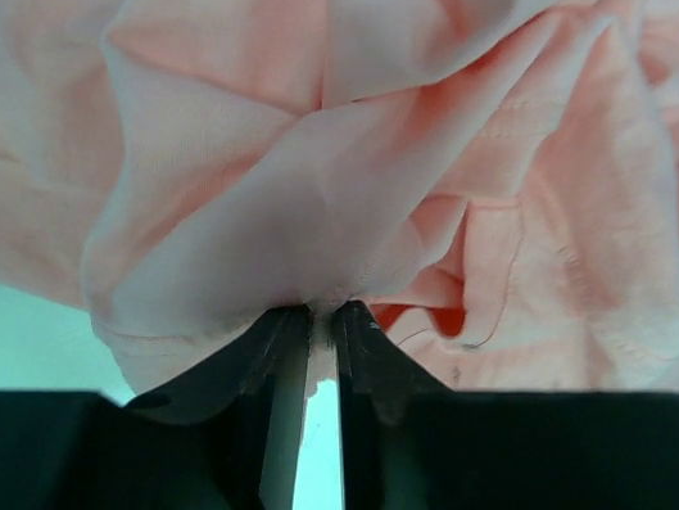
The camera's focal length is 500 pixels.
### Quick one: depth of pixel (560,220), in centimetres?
Approximately 20.9 cm.

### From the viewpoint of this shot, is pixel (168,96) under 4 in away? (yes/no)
No.

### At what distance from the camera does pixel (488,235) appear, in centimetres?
Approximately 20.9 cm.

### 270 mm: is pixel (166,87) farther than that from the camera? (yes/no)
No.

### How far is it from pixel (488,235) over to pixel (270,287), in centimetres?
Approximately 10.6 cm.

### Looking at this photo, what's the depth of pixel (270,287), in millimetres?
Approximately 144 mm.

